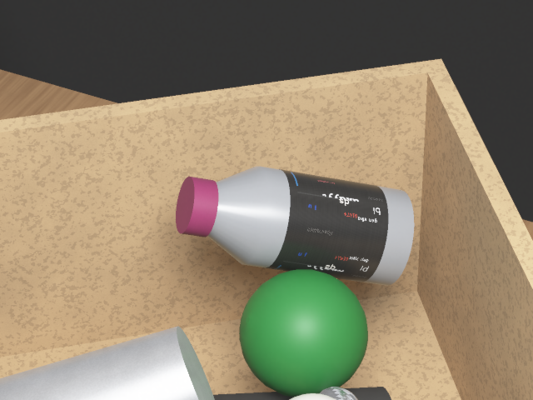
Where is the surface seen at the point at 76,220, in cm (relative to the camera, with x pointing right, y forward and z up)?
(-10.9, 95.3, -1.2)

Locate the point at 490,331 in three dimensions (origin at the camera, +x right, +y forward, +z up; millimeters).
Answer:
(119, 885, -70)

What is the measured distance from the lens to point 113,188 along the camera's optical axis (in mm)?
944

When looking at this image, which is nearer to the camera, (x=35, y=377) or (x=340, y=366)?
(x=35, y=377)

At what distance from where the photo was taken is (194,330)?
102.2 cm

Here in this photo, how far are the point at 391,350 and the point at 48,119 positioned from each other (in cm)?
25.4

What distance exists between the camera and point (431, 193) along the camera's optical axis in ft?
3.181

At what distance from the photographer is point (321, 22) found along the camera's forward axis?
8.285 feet

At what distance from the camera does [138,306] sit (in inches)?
39.55

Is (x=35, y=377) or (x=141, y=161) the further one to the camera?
(x=141, y=161)

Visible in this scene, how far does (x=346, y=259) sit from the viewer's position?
869mm

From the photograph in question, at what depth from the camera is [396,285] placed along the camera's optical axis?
103.8 cm

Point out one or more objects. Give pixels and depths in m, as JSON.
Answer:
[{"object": "bottle", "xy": [302, 222], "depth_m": 0.855}]

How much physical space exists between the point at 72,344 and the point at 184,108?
0.182 m

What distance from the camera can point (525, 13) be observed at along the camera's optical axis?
2532 mm

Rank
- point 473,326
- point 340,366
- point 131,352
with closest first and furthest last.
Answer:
point 131,352, point 340,366, point 473,326

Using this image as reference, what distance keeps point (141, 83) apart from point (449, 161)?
5.016 feet

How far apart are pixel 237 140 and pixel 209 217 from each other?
100 millimetres
